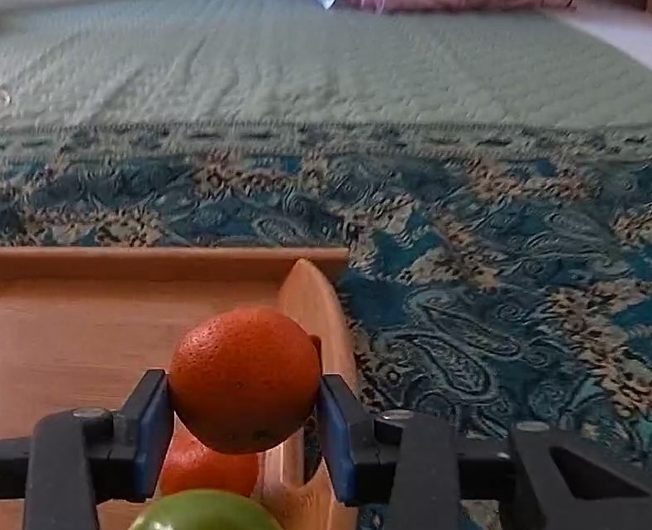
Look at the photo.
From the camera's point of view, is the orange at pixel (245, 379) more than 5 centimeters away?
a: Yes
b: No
a: Yes

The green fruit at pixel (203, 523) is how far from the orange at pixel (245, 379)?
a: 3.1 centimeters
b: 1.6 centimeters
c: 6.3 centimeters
c: 6.3 centimeters

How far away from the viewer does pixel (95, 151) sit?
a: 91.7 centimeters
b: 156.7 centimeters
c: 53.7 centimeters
c: 53.7 centimeters

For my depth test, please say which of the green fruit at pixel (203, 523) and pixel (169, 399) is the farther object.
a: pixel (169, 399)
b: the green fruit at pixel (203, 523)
b: the green fruit at pixel (203, 523)

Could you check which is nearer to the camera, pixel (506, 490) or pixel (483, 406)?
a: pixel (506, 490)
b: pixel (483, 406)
a: pixel (506, 490)

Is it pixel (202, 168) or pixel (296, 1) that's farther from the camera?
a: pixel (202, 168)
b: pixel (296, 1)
b: pixel (296, 1)

